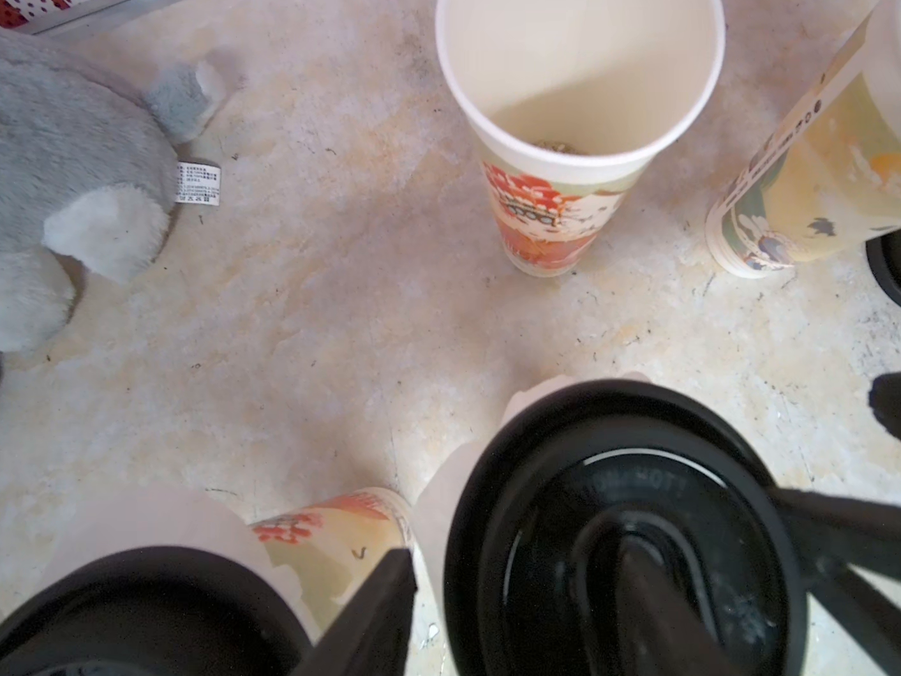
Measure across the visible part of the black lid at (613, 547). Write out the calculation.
Physical size ≈ 7.5 cm
Edge pixels: (447, 548), (791, 546)
Apparent size = √((791 - 447)² + (548 - 546)²) = 344 px
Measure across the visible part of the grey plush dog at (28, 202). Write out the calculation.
Physical size ≈ 17.1 cm
Edge pixels: (0, 350), (59, 48)
Apparent size = √((59 - 0)² + (350 - 48)²) = 308 px
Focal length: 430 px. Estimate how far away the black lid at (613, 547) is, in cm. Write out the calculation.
Distance = focal length × physical size / apparent size = 430 × 7.5 / 344 = 9.4 cm
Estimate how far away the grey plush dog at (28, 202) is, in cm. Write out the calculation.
Distance = focal length × physical size / apparent size = 430 × 17.1 / 308 = 23.9 cm
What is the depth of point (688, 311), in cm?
29.1
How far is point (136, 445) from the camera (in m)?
0.278
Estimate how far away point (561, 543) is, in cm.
9.3
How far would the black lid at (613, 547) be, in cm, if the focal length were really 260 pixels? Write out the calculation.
Distance = focal length × physical size / apparent size = 260 × 7.5 / 344 = 5.7 cm
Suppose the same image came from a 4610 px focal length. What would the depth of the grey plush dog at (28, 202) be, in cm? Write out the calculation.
Distance = focal length × physical size / apparent size = 4610 × 17.1 / 308 = 255.9 cm
